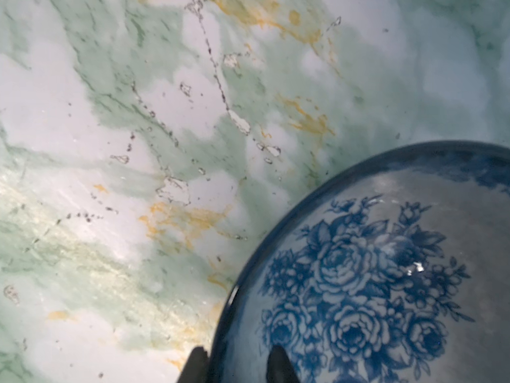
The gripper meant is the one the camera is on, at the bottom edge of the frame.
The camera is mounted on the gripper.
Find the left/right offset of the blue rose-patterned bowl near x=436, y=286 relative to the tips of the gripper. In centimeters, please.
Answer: right: 8.0 centimeters
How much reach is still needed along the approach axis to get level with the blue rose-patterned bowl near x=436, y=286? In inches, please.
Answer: 1.4 inches
